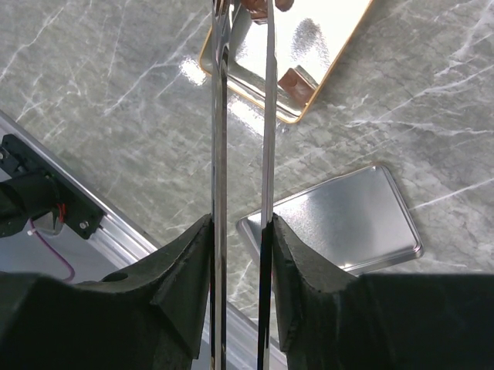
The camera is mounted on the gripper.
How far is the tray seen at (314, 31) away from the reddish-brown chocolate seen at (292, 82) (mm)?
52 millimetres
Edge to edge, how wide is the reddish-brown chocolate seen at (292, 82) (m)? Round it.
0.02 metres
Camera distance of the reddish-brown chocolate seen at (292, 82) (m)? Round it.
0.31 metres
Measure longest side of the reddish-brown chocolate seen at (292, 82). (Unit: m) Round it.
0.04 metres
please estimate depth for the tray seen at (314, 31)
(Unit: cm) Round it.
29 centimetres
